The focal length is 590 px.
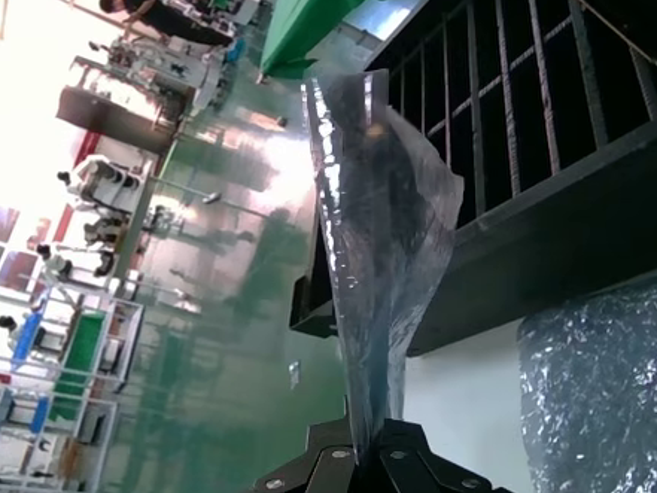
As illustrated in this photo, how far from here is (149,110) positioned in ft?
22.756

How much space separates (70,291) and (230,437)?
385.0 centimetres

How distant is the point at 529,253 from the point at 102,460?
20.413 feet

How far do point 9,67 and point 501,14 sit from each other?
8159 millimetres

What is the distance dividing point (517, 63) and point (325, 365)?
2182mm

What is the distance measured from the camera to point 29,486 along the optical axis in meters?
5.723

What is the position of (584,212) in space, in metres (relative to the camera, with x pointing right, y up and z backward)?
(0.173, 0.023, -0.388)

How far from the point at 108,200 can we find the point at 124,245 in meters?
0.386

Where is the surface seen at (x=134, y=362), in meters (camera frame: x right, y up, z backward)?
(-1.955, -1.166, -6.040)

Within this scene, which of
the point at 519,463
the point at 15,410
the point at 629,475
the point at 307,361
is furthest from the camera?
the point at 15,410

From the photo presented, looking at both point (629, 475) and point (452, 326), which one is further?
point (452, 326)

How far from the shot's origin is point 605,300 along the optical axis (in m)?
0.471

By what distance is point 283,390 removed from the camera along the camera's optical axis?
9.352 feet

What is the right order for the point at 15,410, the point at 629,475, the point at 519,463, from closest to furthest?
1. the point at 629,475
2. the point at 519,463
3. the point at 15,410

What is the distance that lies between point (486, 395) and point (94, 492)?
6079mm

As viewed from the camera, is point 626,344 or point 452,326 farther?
point 452,326

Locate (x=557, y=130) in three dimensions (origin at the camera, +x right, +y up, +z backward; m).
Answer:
(0.171, 0.087, -0.426)

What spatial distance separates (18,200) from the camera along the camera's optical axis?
6.971m

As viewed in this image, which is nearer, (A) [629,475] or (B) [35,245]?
(A) [629,475]

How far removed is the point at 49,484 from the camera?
5.772 metres

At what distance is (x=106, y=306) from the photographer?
6336mm

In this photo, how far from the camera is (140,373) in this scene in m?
5.704

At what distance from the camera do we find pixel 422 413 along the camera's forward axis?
2.162 ft
